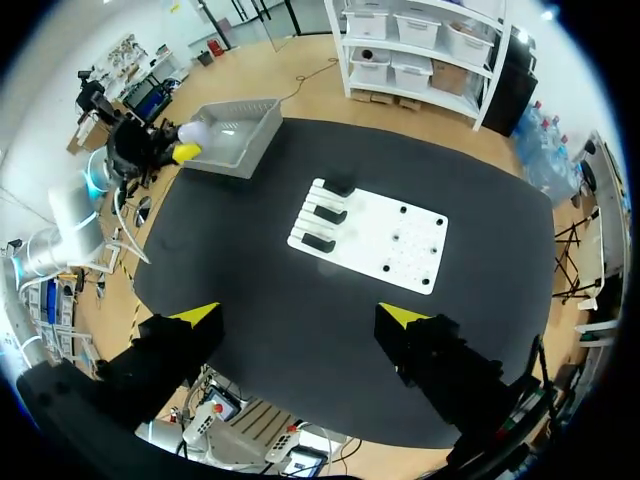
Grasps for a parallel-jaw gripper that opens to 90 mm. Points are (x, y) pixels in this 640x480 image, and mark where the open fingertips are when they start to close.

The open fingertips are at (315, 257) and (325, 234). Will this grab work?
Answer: Yes

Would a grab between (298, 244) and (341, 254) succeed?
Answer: Yes

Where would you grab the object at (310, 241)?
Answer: [[316, 255], [324, 236]]

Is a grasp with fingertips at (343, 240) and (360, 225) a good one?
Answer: No

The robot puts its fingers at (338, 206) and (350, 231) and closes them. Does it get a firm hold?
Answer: Yes

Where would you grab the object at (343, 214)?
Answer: [[327, 227], [335, 208]]

